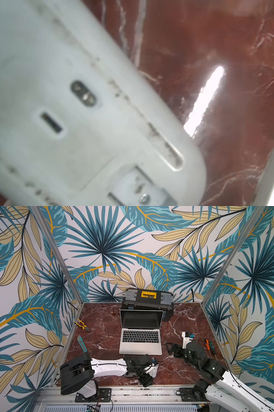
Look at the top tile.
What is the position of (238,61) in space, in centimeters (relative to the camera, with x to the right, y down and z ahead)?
(4.9, -1.9, 11.8)

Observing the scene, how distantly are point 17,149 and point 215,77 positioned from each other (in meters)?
0.082

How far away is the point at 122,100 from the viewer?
8.3cm

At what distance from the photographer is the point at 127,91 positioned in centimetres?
8.4

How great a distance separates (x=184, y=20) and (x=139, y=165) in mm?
64

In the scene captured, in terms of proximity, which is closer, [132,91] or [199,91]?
[132,91]

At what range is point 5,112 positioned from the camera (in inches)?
3.03

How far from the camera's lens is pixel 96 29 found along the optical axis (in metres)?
0.083

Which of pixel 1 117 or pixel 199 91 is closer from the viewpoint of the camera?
pixel 1 117

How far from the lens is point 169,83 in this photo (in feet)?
0.367

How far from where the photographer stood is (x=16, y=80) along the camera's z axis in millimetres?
78

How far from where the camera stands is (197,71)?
114 mm

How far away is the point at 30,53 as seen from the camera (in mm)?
79

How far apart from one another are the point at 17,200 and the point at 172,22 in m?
0.083

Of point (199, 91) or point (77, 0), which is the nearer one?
point (77, 0)

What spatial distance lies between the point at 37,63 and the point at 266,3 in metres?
0.108

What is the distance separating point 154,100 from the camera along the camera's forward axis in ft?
0.284

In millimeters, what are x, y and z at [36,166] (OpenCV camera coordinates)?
(-27, 17, 77)

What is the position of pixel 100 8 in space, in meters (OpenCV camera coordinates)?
(-0.012, -0.034, 0.109)

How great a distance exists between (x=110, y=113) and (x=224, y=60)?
64mm

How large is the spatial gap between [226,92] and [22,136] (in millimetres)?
83
